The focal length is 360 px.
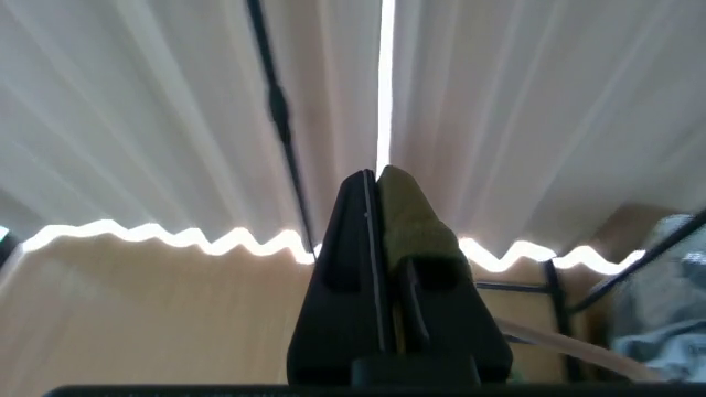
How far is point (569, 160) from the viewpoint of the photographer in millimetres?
789

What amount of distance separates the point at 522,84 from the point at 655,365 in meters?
0.585

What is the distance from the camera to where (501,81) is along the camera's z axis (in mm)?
651

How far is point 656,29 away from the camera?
553 mm

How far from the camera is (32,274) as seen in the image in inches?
51.50

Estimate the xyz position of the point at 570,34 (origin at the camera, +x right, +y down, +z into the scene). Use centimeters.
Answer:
(36.8, -26.9, 59.8)

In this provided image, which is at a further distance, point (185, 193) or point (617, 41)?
point (185, 193)

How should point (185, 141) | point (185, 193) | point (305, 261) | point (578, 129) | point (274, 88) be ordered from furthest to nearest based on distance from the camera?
point (305, 261) > point (185, 193) > point (185, 141) > point (578, 129) > point (274, 88)

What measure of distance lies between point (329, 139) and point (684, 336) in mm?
793

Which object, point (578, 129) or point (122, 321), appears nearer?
point (578, 129)

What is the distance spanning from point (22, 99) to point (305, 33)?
26.91 inches

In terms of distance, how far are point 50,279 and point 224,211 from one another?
0.701 metres

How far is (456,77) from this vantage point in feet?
2.245

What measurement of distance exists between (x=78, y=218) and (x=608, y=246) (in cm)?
178.5

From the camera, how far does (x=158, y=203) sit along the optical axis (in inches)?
45.79

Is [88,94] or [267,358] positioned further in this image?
[267,358]

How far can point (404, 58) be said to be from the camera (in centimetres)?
62.4

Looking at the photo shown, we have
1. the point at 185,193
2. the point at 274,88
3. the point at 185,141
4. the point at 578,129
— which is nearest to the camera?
the point at 274,88

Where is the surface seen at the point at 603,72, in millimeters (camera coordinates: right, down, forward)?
(429, -210, 606)

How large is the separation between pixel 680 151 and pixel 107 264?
5.612ft

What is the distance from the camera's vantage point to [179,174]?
3.337ft

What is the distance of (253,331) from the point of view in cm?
115.1

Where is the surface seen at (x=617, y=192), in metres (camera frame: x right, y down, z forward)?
(0.672, -0.012, 0.902)
